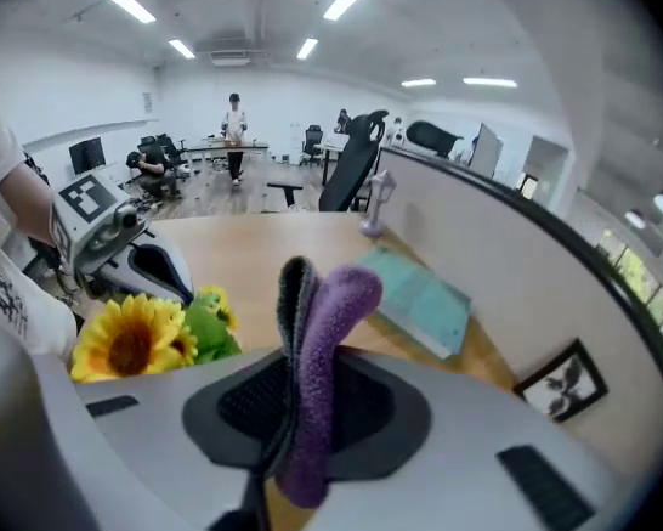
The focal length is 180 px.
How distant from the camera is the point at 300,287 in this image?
0.103 metres

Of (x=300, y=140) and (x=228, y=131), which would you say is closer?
(x=228, y=131)

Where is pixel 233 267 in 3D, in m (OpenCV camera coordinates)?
(-0.209, 0.007, 0.359)

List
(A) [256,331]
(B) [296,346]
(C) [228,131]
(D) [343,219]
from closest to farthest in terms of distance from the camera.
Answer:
(B) [296,346] → (A) [256,331] → (D) [343,219] → (C) [228,131]

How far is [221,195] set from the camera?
2546 mm

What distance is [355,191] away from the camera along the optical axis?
0.732 metres

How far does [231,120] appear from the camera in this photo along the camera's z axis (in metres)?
2.267

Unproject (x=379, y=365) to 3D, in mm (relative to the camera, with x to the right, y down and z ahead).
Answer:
(22, 45, 78)

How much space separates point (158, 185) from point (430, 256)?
3.702 meters

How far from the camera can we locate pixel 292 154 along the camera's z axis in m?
4.828

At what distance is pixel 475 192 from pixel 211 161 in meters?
5.669

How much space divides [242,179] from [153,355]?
4.064 meters

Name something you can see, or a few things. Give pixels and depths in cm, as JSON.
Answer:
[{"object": "cloth", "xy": [332, 310], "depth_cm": 9.8}]

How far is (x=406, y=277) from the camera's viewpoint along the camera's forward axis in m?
0.380

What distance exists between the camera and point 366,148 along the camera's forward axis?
2.304 feet

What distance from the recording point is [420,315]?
311 mm

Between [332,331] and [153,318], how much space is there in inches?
4.94

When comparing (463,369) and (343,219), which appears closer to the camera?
(463,369)
